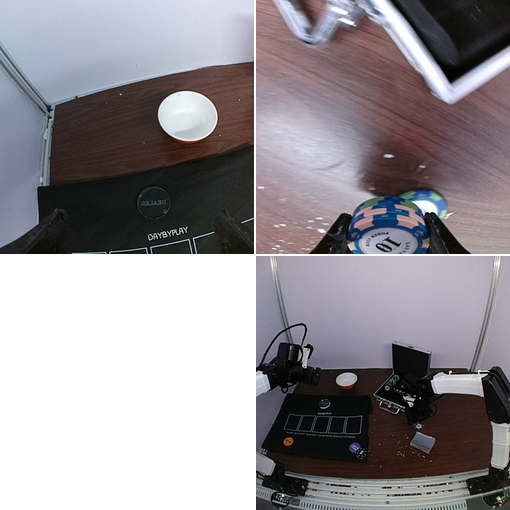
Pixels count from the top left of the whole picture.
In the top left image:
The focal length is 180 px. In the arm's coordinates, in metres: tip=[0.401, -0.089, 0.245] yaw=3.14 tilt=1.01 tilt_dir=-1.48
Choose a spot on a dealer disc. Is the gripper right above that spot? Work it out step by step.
Dealer disc: pixel (154, 202)
Where the gripper would land: (162, 229)
Offset right in the picture ≈ -0.012 m
Offset up in the picture ≈ 0.050 m
Picture right, in the arm's axes = (cos(yaw), sin(yaw)) = (cos(3.14), sin(3.14)) = (-1.000, 0.002)
Picture up, in the arm's axes = (-sin(yaw), cos(yaw)) = (-0.002, -1.000)
Move = offset right × picture right + offset up × picture up = -0.012 × (-1.000, 0.002) + 0.050 × (-0.002, -1.000) = (0.012, -0.050) m
Target = tip + move = (0.401, -0.089) + (0.012, -0.050) = (0.413, -0.139) m
Distance to move = √(0.012² + (-0.050)²) = 0.051 m
Lined up (within 0.02 m)? 0.051 ≥ 0.02, so no
